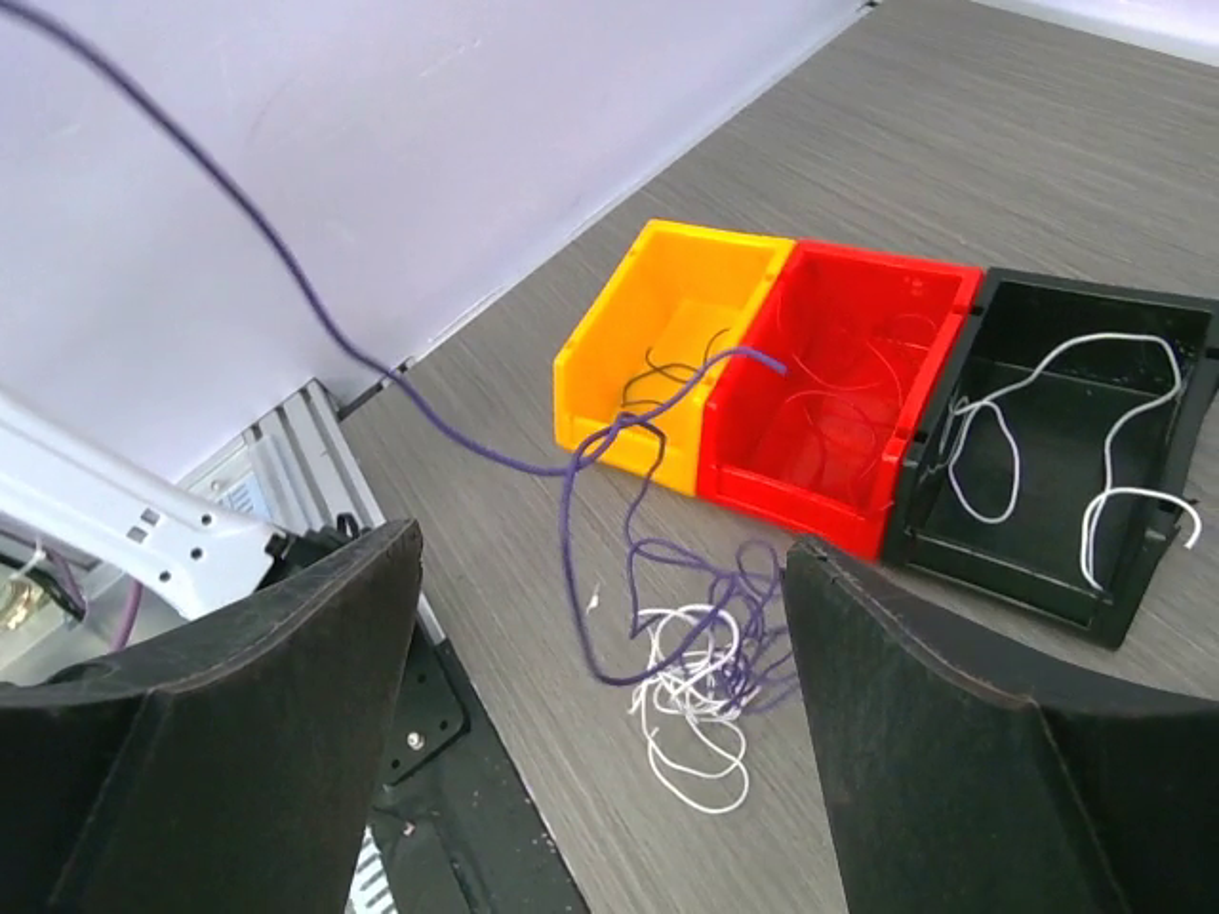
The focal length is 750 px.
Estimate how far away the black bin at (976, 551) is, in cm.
40.3
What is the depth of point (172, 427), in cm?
69.2
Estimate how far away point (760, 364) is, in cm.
48.3
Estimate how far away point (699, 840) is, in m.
0.41
